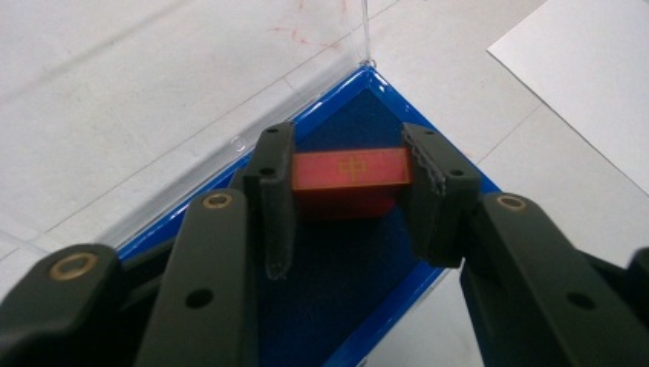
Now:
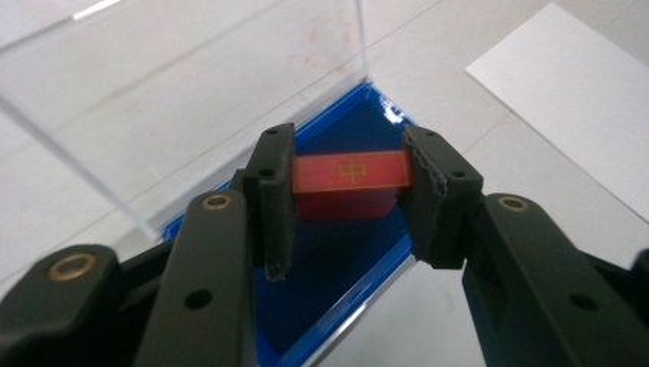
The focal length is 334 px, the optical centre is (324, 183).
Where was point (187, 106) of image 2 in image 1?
[142, 93]
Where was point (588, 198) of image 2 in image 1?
[633, 211]
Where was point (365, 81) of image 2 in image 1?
[366, 65]
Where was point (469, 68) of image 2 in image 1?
[493, 47]
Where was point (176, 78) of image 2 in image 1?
[128, 56]
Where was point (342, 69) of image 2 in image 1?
[337, 47]
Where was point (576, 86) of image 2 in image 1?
[620, 70]
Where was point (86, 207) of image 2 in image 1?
[7, 227]
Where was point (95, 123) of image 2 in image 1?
[20, 114]
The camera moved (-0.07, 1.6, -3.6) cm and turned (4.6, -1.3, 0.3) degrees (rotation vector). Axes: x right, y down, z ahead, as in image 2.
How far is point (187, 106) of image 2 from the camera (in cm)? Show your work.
In image 1: (142, 93)
Lens distortion: small
Without the rotation = (142, 93) rotated by (-4.6, 1.3, -0.3) degrees = (154, 123)
Parallax in x = 154 - 187 = -33 px
Pixels from centre = 154 - 324 = -170 px
Depth = (focal length * move right - pixels from centre * move ahead) / parallax = (334 * (-0.07) - (-170) * (-3.6)) / (-33) = (-23.38 - 612) / (-33) = -635.38 / (-33) = 19.3 cm
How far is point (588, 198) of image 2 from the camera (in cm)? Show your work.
In image 1: (633, 211)
Lens distortion: small
Without the rotation = (633, 211) rotated by (-4.6, 1.3, -0.3) degrees = (651, 237)
Parallax in x = 651 - 588 = 63 px
Pixels from centre = 651 - 324 = 327 px
Depth = (focal length * move right - pixels from centre * move ahead) / parallax = (334 * (-0.07) - 327 * (-3.6)) / 63 = (-23.38 - (-1177.2)) / 63 = 1153.82 / 63 = 18.3 cm
